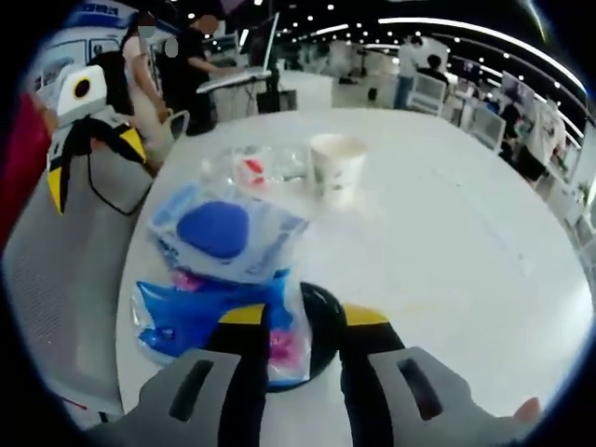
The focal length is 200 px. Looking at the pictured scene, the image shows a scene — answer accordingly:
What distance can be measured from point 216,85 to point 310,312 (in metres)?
0.685

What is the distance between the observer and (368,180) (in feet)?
1.002

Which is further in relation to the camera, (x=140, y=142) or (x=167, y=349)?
(x=140, y=142)

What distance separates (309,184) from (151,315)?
26.0cm

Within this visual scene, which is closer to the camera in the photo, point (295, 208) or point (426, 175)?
point (295, 208)

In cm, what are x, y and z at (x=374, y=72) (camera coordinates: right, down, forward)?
(179.5, -363.4, 362.7)

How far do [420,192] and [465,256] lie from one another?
134 millimetres

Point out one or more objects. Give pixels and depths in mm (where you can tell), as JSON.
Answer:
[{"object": "clear plastic bottle", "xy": [256, 168]}, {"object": "blue packet", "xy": [186, 321], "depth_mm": 115}, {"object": "paper cup", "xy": [335, 166], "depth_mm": 213}, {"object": "white packet", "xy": [219, 233], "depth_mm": 207}, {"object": "grey chair", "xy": [65, 270]}]

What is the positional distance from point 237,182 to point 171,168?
213mm

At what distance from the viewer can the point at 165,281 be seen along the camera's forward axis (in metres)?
0.179

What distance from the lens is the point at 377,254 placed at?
0.674 ft

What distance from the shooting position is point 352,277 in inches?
7.41

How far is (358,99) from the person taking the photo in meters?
3.750

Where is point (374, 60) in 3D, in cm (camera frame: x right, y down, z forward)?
(177.7, -389.4, 340.4)

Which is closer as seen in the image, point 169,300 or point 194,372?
point 194,372

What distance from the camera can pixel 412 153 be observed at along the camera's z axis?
389 mm

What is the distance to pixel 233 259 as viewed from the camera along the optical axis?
0.600 feet

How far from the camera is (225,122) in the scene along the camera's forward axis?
55.5cm
